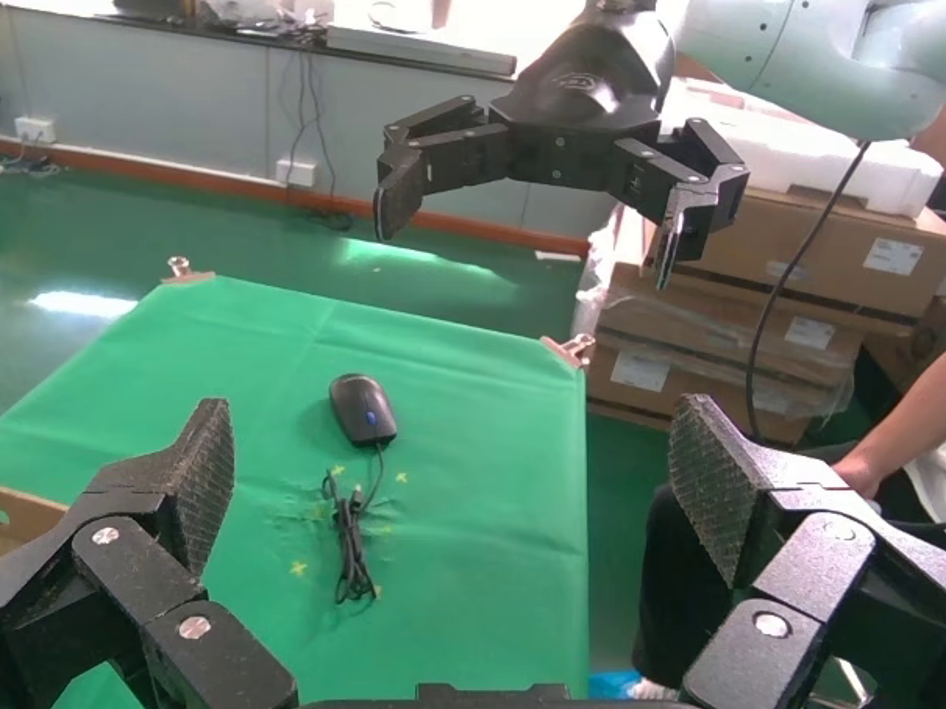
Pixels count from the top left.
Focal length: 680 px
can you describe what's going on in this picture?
a robot gripper looks down at a green-covered table with a wired computer mouse on it, while another robot arm hangs above and a person sits off to the right.
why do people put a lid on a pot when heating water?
a lid keeps the heat in, so the water boils faster.
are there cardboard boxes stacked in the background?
yes, there's a stack of cardboard boxes on the right.
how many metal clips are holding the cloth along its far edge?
there are two clips on the far edge.
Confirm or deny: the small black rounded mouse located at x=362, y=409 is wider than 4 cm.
yes
